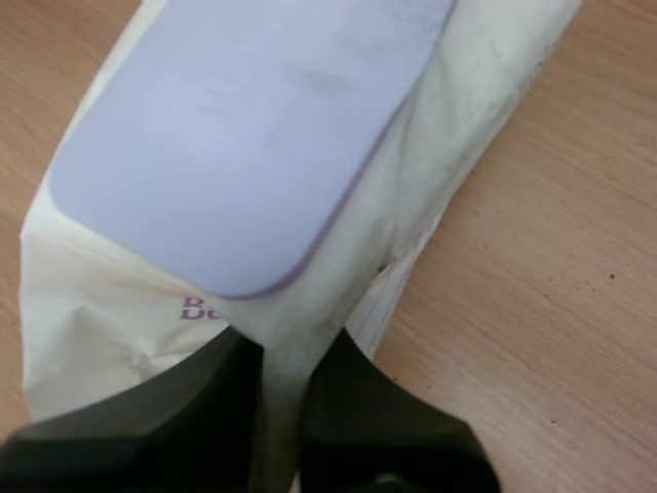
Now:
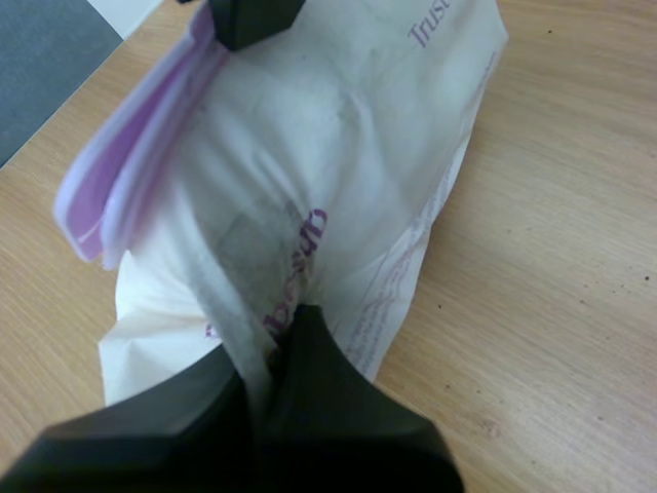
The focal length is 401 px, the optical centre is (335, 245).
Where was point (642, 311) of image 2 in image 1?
[604, 311]
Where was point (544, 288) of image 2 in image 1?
[508, 278]
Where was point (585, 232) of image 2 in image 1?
[556, 222]
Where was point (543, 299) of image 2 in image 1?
[506, 290]
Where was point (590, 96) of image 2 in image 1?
[573, 78]
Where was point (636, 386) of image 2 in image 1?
[592, 389]
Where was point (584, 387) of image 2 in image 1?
[540, 388]
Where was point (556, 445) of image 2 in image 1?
[506, 448]
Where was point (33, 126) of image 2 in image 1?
out of view
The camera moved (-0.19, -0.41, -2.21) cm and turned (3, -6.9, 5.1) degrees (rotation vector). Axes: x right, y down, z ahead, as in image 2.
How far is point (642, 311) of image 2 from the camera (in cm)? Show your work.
In image 1: (604, 311)
Lens distortion: small
Without the rotation = (604, 311) rotated by (-3, 6.9, -5.1) degrees = (690, 311)
Parallax in x = 690 − 642 = 48 px
Pixels from centre = 690 − 335 = 355 px
Depth = (focal length × move right − pixels from centre × move ahead) ÷ parallax = (401 × (-0.19) − 355 × (-2.21)) ÷ 48 = (-76.19 − (-784.55)) ÷ 48 = 708.36 ÷ 48 = 14.8 cm
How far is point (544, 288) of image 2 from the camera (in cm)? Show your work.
In image 1: (508, 278)
Lens distortion: small
Without the rotation = (508, 278) rotated by (-3, 6.9, -5.1) degrees = (573, 283)
Parallax in x = 573 − 544 = 29 px
Pixels from centre = 573 − 335 = 238 px
Depth = (focal length × move right − pixels from centre × move ahead) ÷ parallax = (401 × (-0.19) − 238 × (-2.21)) ÷ 29 = (-76.19 − (-525.98)) ÷ 29 = 449.79 ÷ 29 = 15.5 cm
